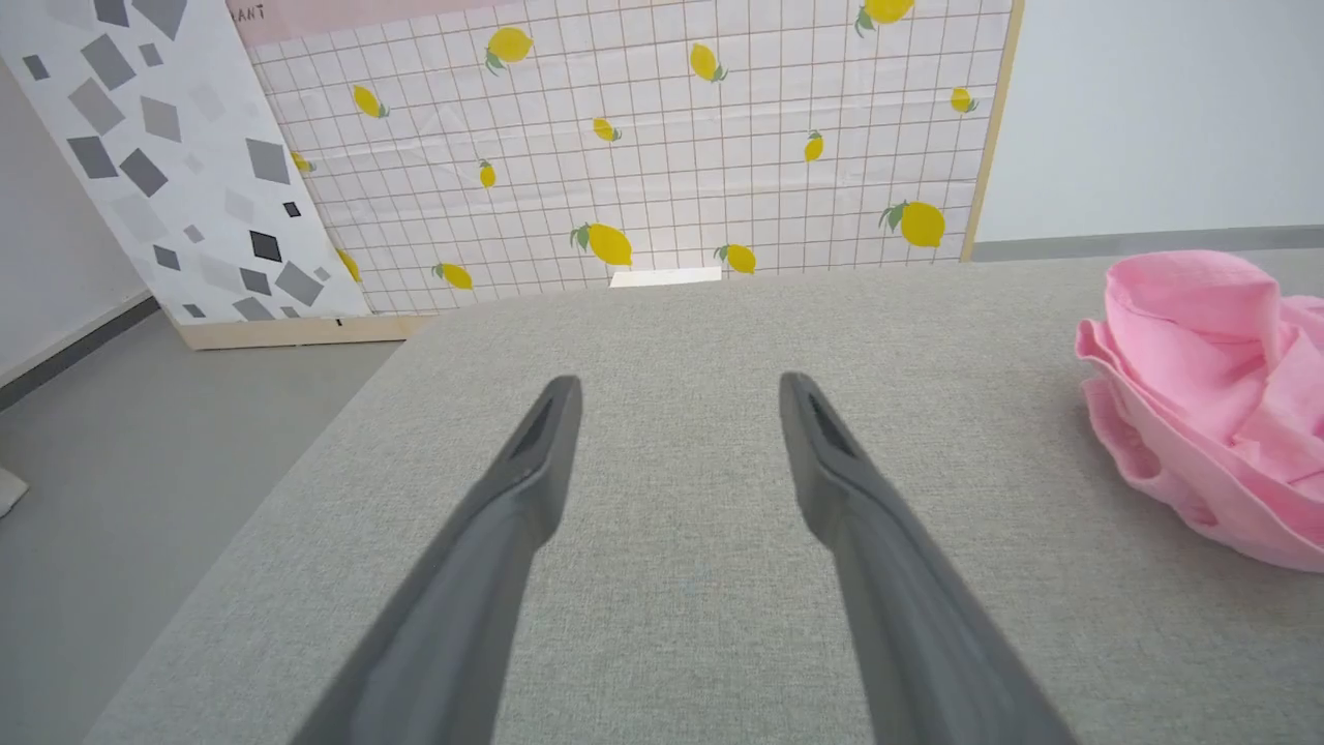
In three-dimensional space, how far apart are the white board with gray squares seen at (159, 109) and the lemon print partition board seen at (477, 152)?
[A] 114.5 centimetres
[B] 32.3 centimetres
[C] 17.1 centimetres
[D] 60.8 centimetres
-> [D]
